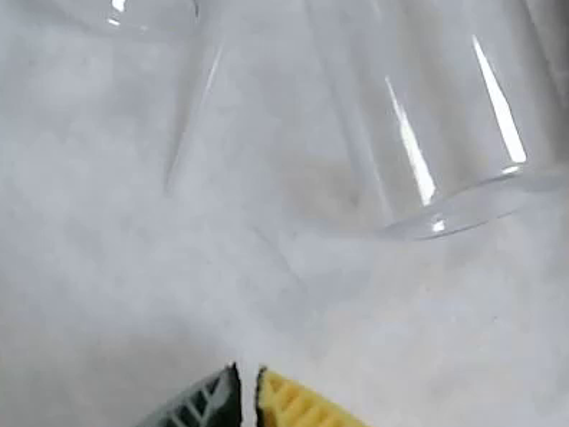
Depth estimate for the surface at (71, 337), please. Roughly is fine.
approximately 18 centimeters
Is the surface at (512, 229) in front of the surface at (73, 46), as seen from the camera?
yes
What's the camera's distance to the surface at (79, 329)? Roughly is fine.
approximately 18 centimeters
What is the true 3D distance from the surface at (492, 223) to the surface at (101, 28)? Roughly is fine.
approximately 13 centimeters
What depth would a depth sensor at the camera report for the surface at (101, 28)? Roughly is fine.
approximately 21 centimeters
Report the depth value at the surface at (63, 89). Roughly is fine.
approximately 20 centimeters
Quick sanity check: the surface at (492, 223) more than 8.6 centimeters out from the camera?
yes
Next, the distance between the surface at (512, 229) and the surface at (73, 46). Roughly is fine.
approximately 14 centimeters
